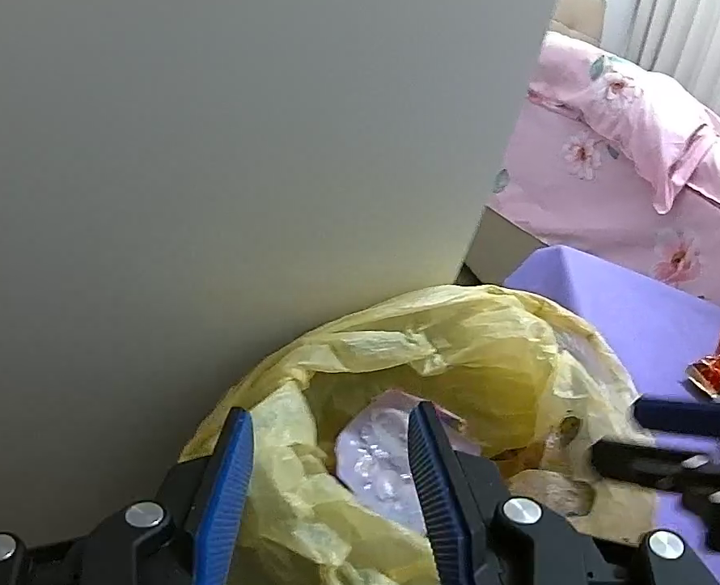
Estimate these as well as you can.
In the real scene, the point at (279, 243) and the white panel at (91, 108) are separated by 115 millimeters, point to point.
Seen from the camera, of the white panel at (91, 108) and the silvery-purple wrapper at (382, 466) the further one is the silvery-purple wrapper.
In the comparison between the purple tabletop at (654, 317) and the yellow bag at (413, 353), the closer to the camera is the yellow bag.
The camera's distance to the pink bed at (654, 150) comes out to 730 millimeters.
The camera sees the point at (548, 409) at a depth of 275 millimeters.
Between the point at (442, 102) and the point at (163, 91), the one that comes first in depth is the point at (163, 91).
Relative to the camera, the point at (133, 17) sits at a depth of 150 millimeters.
